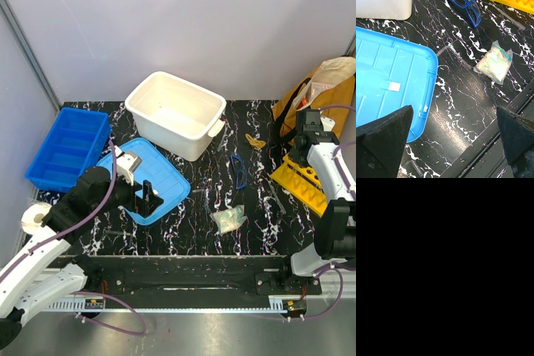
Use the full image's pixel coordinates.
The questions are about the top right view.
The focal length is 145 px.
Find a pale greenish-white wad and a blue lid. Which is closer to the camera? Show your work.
Pale greenish-white wad: pixel (496, 65), depth ≈ 40.5 cm
Blue lid: pixel (373, 82), depth ≈ 32.8 cm
Comparison: 32.8 < 40.5
Answer: blue lid
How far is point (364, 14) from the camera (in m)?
0.348
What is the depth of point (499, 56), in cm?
41.5
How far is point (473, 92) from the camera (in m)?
0.400
